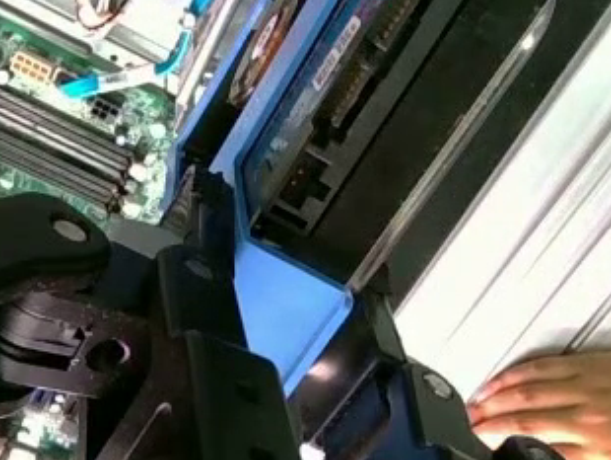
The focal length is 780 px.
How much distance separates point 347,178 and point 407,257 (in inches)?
5.67

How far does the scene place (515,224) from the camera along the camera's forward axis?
48.4cm

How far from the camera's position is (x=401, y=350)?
0.13 metres

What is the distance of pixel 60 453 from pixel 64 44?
0.26 m

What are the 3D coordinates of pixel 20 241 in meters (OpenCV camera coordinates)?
(-0.036, 0.001, 0.096)

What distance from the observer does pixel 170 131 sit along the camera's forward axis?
0.42 m

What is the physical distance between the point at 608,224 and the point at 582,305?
55 mm

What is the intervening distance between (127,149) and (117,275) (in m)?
0.32

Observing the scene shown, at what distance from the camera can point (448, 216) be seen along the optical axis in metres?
0.28

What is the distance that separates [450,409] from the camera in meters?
0.12

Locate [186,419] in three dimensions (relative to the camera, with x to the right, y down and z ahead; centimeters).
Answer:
(-1.3, 2.1, 8.3)

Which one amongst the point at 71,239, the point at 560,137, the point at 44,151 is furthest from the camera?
the point at 560,137

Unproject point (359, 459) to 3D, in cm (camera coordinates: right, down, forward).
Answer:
(0.8, 3.6, 12.1)

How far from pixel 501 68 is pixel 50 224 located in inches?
3.12

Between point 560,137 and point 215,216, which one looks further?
point 560,137

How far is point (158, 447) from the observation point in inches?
3.47

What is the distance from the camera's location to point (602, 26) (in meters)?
0.45

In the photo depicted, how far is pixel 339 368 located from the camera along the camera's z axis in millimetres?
137

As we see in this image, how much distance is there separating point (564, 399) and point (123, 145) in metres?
0.31

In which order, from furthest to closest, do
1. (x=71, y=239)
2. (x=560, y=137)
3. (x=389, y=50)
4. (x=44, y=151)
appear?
(x=560, y=137)
(x=44, y=151)
(x=389, y=50)
(x=71, y=239)

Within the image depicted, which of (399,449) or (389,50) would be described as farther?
(389,50)

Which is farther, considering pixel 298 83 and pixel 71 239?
pixel 298 83

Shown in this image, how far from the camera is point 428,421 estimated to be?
4.44 inches
